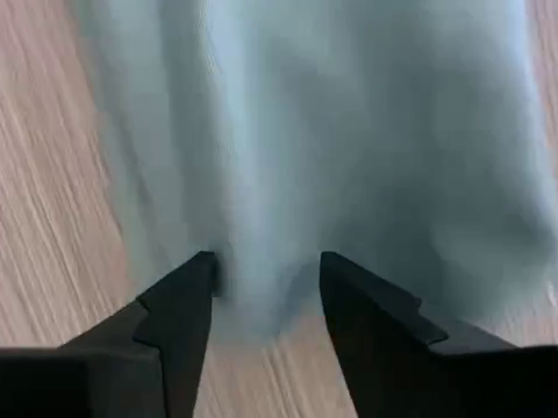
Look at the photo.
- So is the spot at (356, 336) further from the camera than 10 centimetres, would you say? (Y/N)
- N
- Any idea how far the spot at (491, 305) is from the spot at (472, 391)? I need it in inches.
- 3.1 inches
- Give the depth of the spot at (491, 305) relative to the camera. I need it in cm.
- 11.9 centimetres
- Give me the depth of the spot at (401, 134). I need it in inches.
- 4.5 inches
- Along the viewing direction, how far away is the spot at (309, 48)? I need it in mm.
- 109 millimetres
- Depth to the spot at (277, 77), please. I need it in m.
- 0.109 metres
